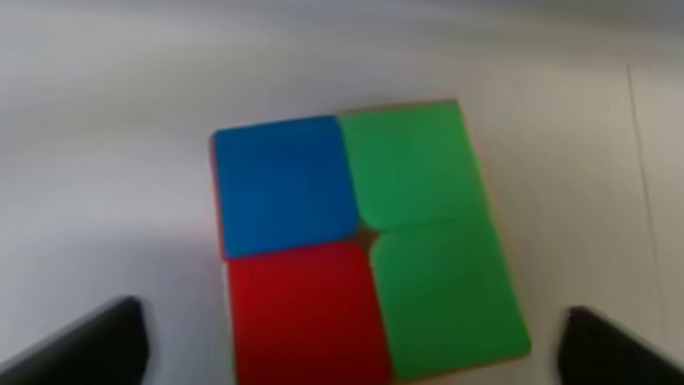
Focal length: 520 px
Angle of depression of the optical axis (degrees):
71°
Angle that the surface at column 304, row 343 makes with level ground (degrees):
2°
